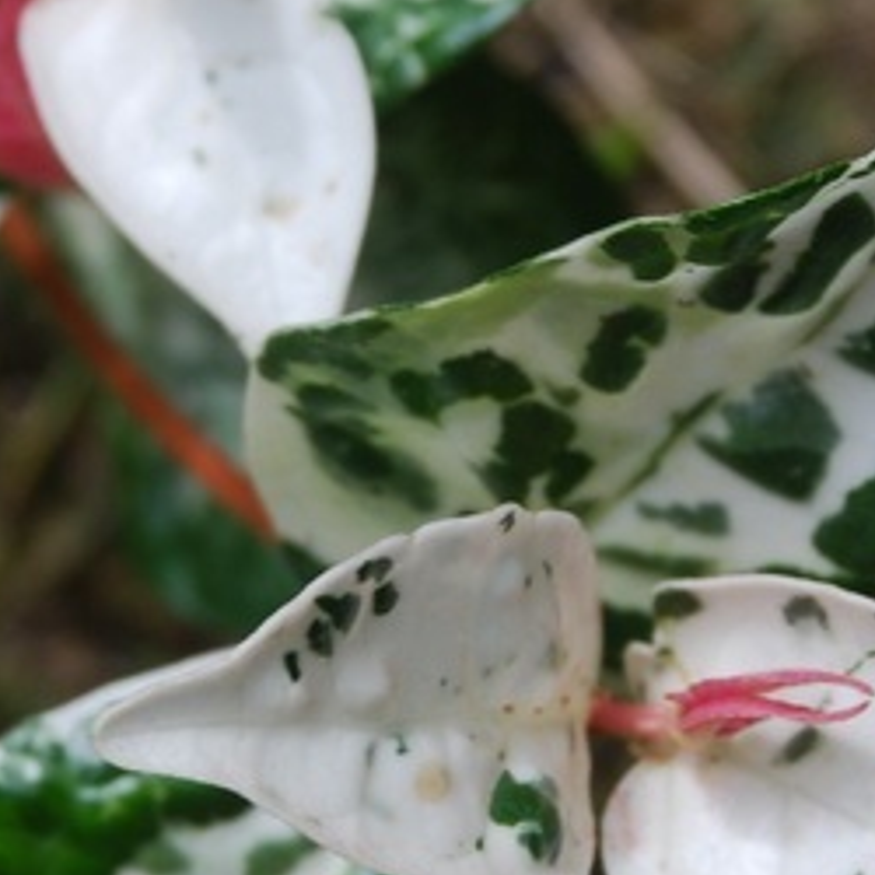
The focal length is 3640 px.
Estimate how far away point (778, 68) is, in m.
0.266
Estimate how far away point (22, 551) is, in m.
0.257
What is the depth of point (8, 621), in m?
0.257
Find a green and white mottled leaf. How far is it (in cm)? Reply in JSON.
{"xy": [799, 358], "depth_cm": 16.5}
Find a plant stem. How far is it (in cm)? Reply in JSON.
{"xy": [131, 376], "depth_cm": 20.3}
